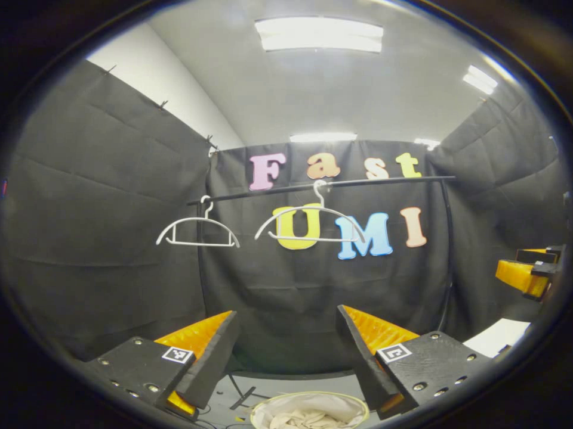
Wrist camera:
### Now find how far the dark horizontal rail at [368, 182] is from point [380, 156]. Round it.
I'd say 89 centimetres.

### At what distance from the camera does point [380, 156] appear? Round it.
Approximately 125 centimetres.

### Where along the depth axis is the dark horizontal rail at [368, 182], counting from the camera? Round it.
57 centimetres or so.

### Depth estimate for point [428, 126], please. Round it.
Maybe 199 centimetres.

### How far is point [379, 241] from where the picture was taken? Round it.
Somewhere near 102 centimetres.

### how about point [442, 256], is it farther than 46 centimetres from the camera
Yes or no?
yes

